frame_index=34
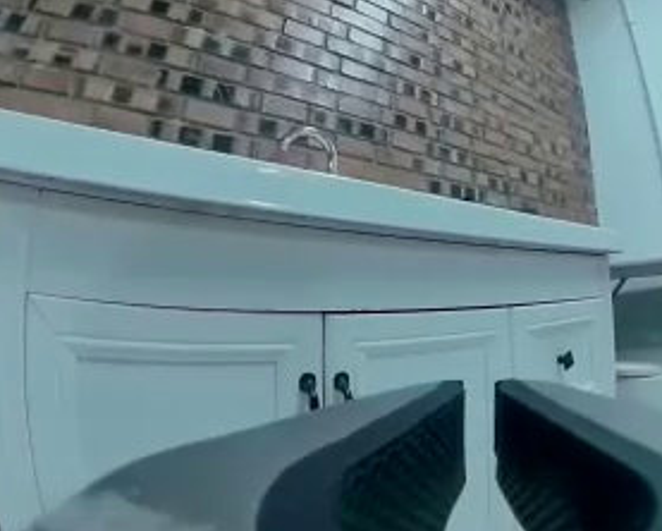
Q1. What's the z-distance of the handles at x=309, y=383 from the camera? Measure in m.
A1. 0.398 m

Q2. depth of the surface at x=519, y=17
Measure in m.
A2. 1.246 m

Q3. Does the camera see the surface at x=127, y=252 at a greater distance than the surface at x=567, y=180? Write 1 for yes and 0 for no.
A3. 0

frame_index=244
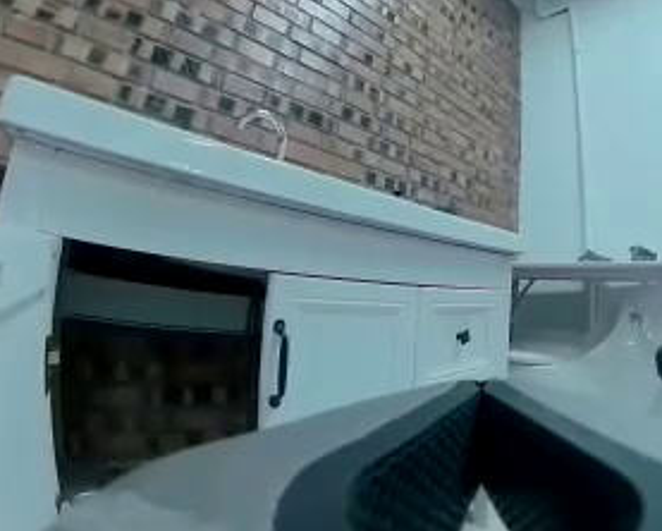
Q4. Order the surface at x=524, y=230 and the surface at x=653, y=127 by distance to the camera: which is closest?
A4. The surface at x=653, y=127

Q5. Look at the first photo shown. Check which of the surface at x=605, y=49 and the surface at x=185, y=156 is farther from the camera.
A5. The surface at x=605, y=49

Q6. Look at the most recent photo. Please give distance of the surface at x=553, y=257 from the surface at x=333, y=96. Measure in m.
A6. 1.263 m

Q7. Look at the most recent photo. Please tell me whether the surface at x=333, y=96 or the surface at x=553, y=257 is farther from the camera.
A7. The surface at x=553, y=257

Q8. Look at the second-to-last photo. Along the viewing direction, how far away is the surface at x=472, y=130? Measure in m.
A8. 1.094 m

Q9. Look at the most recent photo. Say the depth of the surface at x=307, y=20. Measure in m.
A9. 1.011 m

